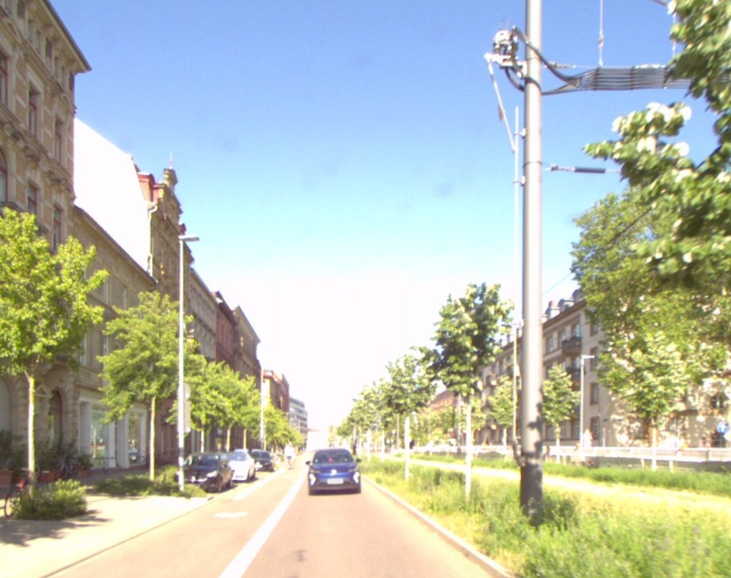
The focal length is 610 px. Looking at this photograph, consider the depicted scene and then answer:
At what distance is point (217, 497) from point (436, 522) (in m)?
10.5

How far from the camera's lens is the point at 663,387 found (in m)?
24.3

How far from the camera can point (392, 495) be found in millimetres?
17834

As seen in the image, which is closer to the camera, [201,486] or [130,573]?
[130,573]

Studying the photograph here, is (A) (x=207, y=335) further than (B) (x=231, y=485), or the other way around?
(A) (x=207, y=335)

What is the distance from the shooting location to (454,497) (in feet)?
42.1

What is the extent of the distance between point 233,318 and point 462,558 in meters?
66.4

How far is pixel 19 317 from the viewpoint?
478 inches

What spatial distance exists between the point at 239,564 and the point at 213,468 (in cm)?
1392

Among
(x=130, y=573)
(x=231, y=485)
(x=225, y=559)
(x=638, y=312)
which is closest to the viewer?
(x=130, y=573)

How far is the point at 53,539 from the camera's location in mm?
10145

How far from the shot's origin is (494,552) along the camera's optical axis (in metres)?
7.33

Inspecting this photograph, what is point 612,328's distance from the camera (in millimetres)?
47969

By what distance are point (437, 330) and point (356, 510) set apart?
201 inches

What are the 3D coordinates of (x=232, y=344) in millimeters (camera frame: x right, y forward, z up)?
(-16117, 73649, -6599)

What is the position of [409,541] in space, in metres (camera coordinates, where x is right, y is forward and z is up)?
(0.78, 10.25, -4.39)

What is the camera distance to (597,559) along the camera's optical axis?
4.82m

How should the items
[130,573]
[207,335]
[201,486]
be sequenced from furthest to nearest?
[207,335]
[201,486]
[130,573]

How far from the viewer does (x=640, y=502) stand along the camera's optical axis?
15601 mm

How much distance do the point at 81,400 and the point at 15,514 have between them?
1650 centimetres

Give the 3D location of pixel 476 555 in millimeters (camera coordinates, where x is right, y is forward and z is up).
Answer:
(1542, 7980, -3611)

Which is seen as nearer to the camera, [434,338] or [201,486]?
[434,338]

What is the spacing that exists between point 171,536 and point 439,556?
5663mm
